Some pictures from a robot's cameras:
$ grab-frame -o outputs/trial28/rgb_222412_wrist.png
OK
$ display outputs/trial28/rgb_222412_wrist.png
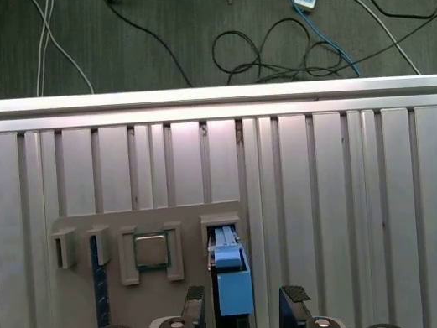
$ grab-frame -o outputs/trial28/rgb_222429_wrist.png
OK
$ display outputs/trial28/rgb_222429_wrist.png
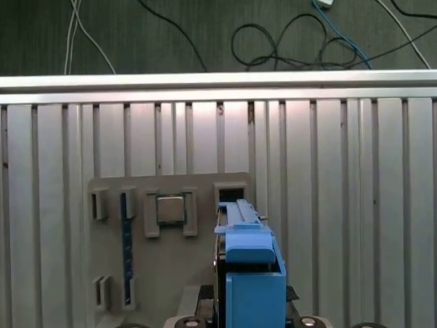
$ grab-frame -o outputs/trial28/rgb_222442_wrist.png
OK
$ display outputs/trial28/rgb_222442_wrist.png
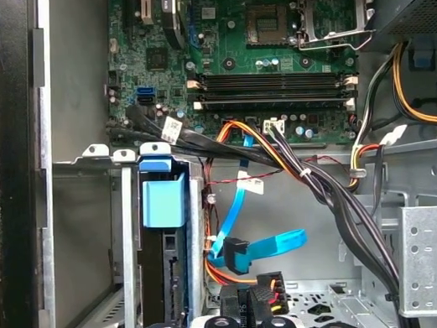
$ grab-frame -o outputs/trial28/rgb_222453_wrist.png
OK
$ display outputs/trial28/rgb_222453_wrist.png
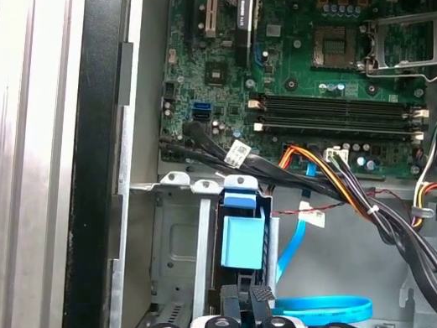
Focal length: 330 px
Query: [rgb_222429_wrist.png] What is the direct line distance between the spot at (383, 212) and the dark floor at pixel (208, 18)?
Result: 1.080 m.
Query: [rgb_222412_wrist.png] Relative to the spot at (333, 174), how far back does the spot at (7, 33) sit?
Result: 0.841 m.
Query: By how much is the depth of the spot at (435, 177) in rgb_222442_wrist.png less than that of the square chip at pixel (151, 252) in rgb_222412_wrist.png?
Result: 0.141 m.
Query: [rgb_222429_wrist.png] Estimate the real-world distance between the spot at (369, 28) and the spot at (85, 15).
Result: 1.093 m.
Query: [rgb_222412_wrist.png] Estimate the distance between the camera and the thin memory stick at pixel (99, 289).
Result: 0.336 m.
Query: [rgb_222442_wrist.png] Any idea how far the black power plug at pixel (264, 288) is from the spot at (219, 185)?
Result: 0.183 m.
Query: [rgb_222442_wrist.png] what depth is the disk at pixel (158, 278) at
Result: 0.191 m.
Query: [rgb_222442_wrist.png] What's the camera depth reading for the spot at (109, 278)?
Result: 0.323 m.
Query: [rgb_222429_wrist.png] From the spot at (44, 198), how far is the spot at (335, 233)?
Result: 0.379 m.
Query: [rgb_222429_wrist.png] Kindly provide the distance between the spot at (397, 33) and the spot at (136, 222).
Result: 1.304 m.
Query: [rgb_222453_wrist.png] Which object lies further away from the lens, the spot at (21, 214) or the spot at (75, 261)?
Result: The spot at (21, 214).
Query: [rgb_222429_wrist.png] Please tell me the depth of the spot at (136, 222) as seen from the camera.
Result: 0.419 m.
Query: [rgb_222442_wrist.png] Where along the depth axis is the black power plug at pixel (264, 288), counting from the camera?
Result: 0.157 m.
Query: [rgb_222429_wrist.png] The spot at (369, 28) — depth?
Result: 1.275 m.
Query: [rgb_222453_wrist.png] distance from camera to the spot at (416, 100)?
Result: 0.305 m.
